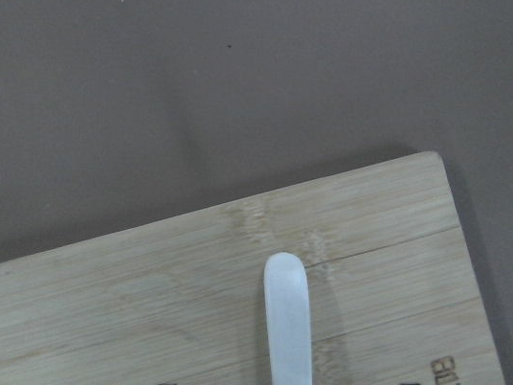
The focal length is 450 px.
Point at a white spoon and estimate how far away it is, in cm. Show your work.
Pixel: (286, 289)
Opposite edges: (267, 320), (309, 317)
Apparent size = √((309 − 267)² + (320 − 317)²) = 42 px
Real size ≈ 1.6 cm
Distance from the camera = focal length × real size ÷ apparent size = 450 × 1.6 ÷ 42 = 17.1 cm
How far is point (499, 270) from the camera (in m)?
0.202
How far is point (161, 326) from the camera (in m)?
0.184
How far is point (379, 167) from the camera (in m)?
0.189
